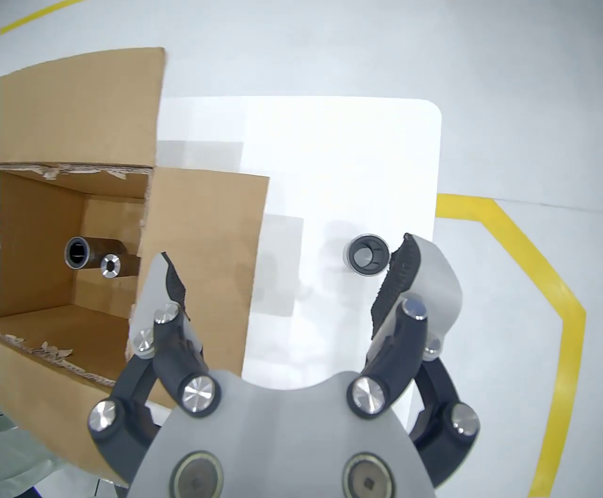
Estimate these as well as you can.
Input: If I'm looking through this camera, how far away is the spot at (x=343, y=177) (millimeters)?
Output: I'd estimate 348mm.
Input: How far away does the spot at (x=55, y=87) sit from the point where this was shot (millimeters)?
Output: Looks like 232mm.
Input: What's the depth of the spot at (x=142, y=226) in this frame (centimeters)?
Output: 22.2cm or so.
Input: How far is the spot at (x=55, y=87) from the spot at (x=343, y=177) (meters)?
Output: Best guess: 0.380m.
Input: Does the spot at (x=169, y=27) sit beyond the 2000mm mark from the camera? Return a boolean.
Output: false
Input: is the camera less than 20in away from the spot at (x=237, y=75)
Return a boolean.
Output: false
